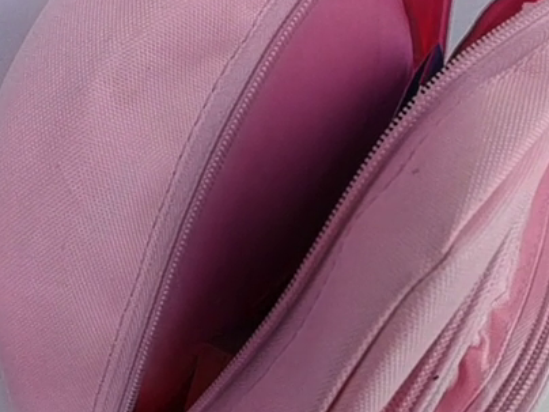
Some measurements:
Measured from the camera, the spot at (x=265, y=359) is 9.9 centimetres away.
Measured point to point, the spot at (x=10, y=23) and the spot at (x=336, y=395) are 43.9 centimetres apart.
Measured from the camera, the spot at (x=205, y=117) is 10.4 centimetres away.
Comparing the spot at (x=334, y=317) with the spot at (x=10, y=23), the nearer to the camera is the spot at (x=334, y=317).
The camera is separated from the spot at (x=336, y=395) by 9.1 centimetres.
